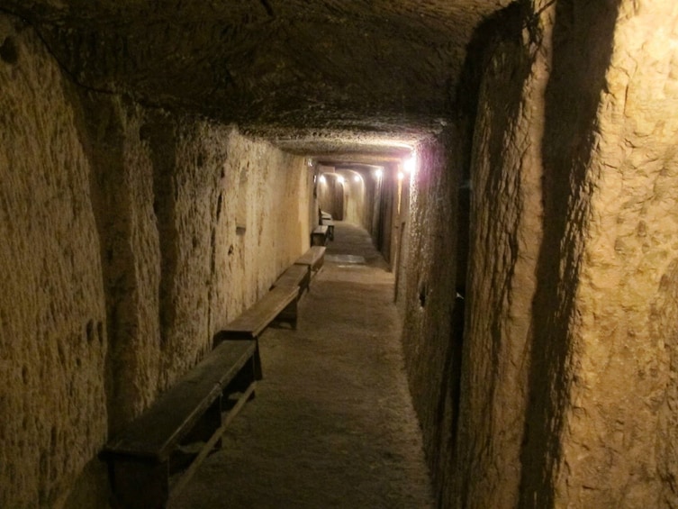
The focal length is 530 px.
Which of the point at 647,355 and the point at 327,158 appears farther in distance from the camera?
the point at 327,158

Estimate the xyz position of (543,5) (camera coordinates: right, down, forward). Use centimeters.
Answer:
(57, -69, 147)

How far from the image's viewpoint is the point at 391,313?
7188mm

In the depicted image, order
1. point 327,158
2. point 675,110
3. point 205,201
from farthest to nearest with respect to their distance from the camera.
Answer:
1. point 327,158
2. point 205,201
3. point 675,110

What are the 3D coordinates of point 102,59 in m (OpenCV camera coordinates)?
(-0.98, -0.80, 2.18)

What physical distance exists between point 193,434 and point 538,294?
2.73m

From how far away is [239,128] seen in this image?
438cm

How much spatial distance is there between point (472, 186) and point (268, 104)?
152 centimetres

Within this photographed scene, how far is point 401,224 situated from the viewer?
7.76m

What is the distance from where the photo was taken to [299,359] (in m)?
5.23

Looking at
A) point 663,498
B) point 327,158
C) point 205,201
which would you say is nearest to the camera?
point 663,498

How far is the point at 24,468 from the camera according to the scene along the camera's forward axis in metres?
1.93

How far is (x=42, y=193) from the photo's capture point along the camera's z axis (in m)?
2.02

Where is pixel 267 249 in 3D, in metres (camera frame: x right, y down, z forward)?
(-0.91, -0.06, 6.73)

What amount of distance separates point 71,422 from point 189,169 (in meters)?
1.81

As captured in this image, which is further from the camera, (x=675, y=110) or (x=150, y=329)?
(x=150, y=329)

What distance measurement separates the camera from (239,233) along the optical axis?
5371mm

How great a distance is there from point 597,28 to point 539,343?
85cm

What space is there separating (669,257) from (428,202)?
305cm

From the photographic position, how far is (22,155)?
191 centimetres

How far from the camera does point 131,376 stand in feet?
9.15

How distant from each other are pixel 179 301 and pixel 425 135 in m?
2.28

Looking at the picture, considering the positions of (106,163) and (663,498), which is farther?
(106,163)
